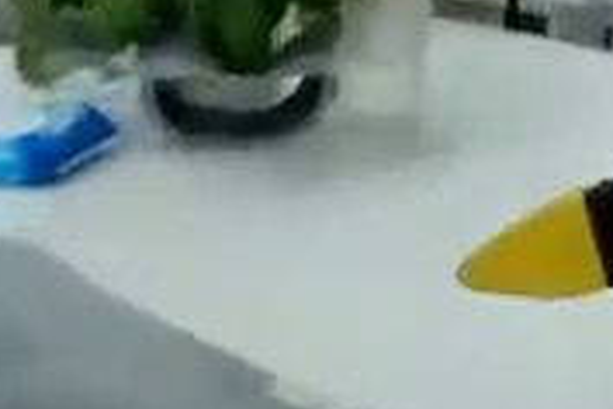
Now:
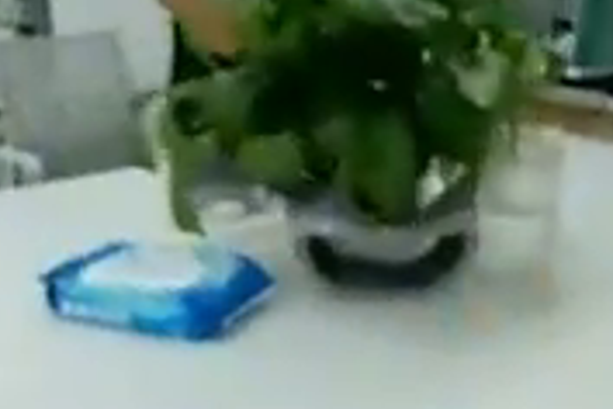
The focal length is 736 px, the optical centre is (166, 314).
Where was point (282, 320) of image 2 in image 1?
[125, 168]
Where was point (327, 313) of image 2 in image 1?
[174, 161]
